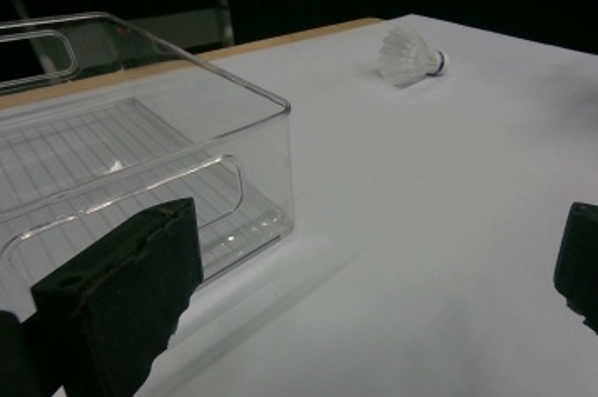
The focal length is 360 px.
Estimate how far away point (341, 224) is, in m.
0.225
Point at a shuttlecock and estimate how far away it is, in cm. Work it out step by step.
Location: (411, 57)
Edges: (390, 85), (425, 40)
Size in pixels = sqrt((425 - 390)^2 + (85 - 40)^2) = 57 px
True size ≈ 6.0 cm
Distance = focal length * true size / size in pixels = 360 * 6.0 / 57 = 37.9 cm
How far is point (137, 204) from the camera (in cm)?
21.9
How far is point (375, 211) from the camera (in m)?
0.235
